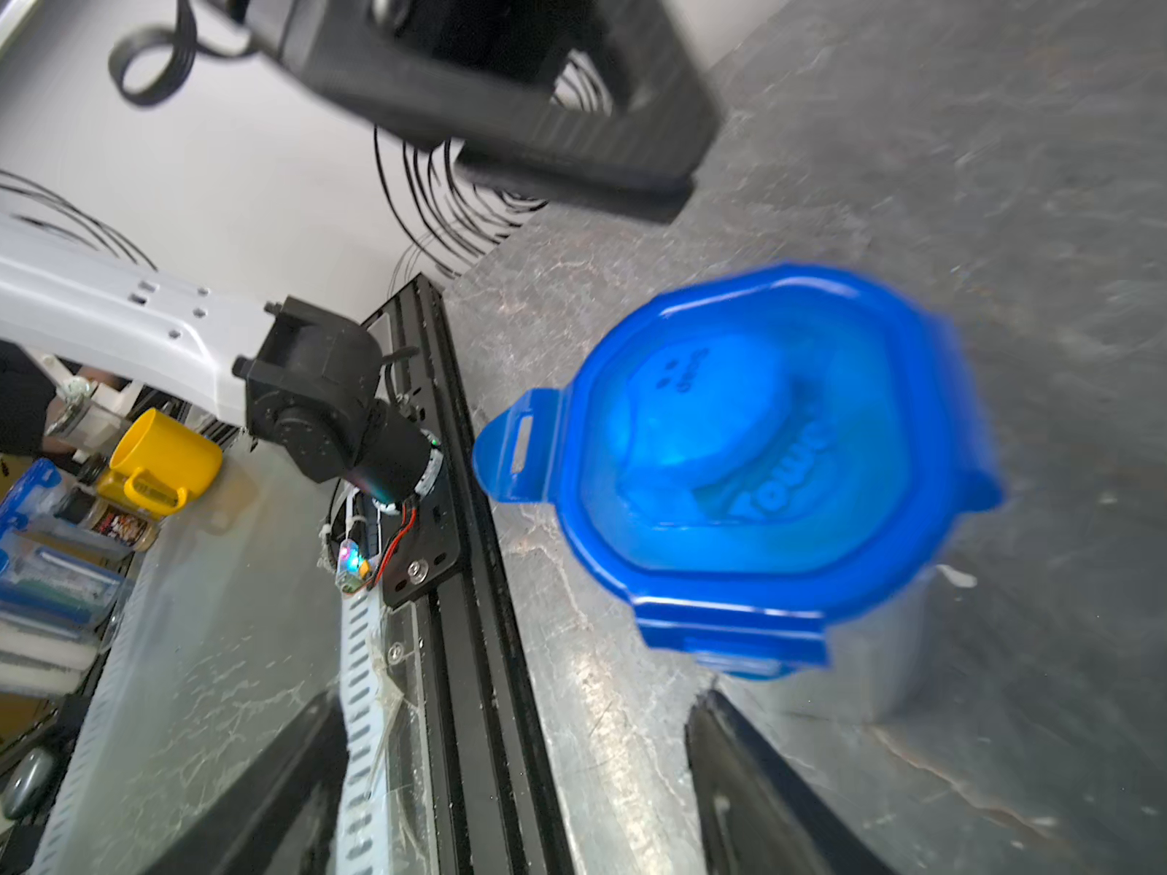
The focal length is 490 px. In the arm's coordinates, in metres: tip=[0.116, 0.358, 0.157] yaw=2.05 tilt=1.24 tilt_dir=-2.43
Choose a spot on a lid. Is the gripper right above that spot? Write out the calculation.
Lid: pixel (760, 453)
Where the gripper would land: (733, 802)
Gap right in the picture ~ 0.055 m
Gap up in the picture ~ 0.041 m
Picture right, in the arm's axes = (cos(yaw), sin(yaw)) = (cos(2.05), sin(2.05)) = (-0.461, 0.887)
Picture up, in the arm's axes = (-sin(yaw), cos(yaw)) = (-0.887, -0.461)
Move = gap right * picture right + gap up * picture up = 0.055 * (-0.461, 0.887) + 0.041 * (-0.887, -0.461) = (-0.062, 0.030) m
New position = tip + move = (0.116, 0.358) + (-0.062, 0.030) = (0.054, 0.388) m
Length of the move = sqrt((-0.062)**2 + 0.030**2) = 0.069 m
Lined up (within 0.02 m)? 0.069 >= 0.02, so no
